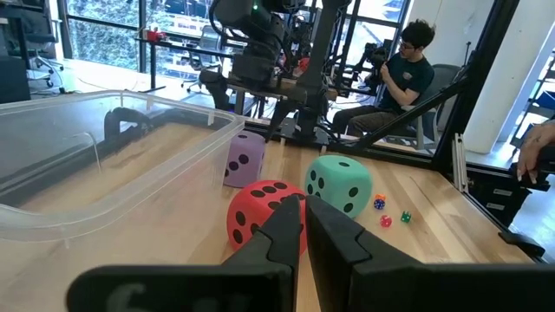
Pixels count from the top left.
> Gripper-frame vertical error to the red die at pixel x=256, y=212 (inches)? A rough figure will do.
Down by 4 inches
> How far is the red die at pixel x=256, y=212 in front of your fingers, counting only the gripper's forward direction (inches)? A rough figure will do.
6 inches
